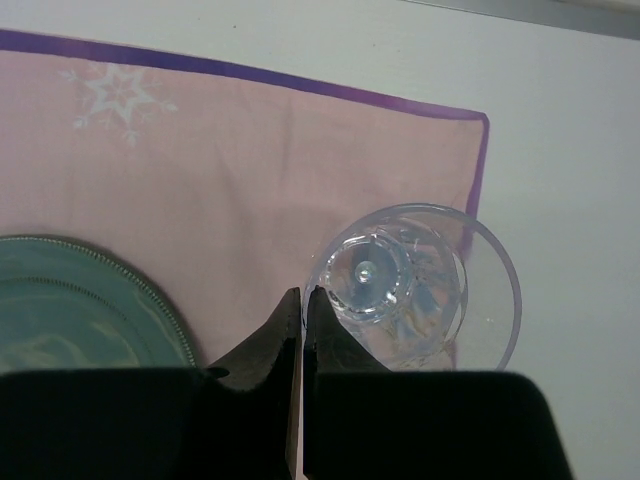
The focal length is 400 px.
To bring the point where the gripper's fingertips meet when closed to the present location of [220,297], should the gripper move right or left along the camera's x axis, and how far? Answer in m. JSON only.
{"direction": "left", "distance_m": 0.064}

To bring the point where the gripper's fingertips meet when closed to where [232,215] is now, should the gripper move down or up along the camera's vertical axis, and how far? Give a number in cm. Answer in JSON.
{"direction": "up", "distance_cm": 3.8}

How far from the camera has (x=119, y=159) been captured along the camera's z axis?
260 mm

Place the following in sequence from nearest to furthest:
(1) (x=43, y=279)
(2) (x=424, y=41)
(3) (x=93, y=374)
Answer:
(3) (x=93, y=374)
(1) (x=43, y=279)
(2) (x=424, y=41)

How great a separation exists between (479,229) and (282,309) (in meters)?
0.217

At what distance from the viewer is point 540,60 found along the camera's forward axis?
290mm

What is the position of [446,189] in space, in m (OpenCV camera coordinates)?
(0.090, -0.038, 0.284)

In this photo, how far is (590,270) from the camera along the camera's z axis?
300mm

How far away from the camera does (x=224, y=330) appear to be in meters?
0.270

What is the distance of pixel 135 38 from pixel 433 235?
9.61 inches

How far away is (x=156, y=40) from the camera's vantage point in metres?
0.263

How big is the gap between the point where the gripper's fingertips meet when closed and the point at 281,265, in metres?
0.126

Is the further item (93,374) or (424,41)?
(424,41)

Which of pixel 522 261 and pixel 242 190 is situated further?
pixel 522 261

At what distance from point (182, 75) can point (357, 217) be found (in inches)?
5.98

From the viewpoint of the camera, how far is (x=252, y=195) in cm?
27.0

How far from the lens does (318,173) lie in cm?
27.4

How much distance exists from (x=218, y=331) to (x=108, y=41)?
0.681ft

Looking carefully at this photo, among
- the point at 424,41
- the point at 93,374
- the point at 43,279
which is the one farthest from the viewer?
the point at 424,41

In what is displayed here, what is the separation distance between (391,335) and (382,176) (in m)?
0.112

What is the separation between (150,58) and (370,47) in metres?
0.150

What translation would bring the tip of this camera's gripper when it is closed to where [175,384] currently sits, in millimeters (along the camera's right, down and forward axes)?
(-7, -7, -116)

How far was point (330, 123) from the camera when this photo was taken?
27.4 centimetres

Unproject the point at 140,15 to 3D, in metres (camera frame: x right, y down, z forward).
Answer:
(-0.122, -0.153, 0.262)

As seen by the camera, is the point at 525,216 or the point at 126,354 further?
the point at 525,216

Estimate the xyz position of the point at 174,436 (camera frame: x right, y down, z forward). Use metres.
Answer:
(-0.011, 0.015, 0.030)

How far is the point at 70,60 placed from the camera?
0.256 metres
